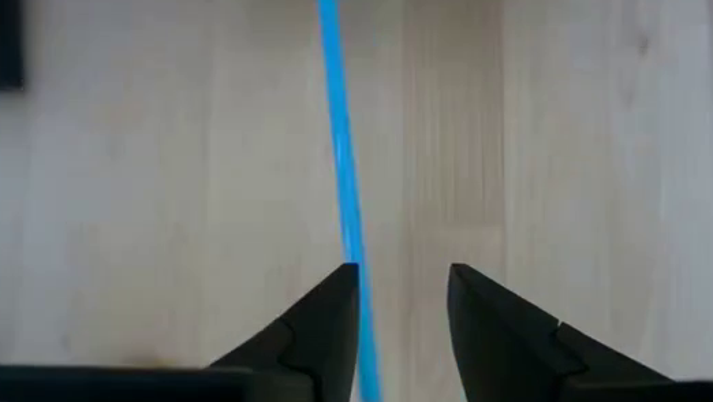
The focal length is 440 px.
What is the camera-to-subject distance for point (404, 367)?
0.644ft

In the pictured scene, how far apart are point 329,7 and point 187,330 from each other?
156 mm

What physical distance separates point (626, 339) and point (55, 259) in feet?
0.88

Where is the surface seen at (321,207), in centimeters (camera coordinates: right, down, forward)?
(-1.6, 0.3, 20.6)

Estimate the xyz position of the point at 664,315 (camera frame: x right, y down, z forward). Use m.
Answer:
(0.136, 0.050, 0.193)

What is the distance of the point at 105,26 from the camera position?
0.22m

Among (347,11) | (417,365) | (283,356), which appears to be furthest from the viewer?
(347,11)

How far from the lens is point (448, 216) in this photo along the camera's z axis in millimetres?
203

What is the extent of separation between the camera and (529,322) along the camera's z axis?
0.07 m

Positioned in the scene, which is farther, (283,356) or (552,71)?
(552,71)

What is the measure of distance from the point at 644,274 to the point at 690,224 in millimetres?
31

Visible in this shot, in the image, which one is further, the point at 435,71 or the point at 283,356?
the point at 435,71

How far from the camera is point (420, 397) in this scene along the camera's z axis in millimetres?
195

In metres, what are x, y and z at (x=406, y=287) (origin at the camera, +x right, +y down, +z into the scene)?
(0.022, 0.039, 0.200)

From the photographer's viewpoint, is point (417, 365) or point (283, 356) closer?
point (283, 356)

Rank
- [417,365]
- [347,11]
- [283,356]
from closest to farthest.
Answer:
[283,356]
[417,365]
[347,11]

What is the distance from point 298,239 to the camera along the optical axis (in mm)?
205

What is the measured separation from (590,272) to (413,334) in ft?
0.28

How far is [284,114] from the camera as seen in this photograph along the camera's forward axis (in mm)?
212

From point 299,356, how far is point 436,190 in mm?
151

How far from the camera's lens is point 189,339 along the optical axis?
20.3cm

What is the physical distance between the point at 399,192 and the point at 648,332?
0.13 metres

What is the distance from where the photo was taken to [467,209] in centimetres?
20.3
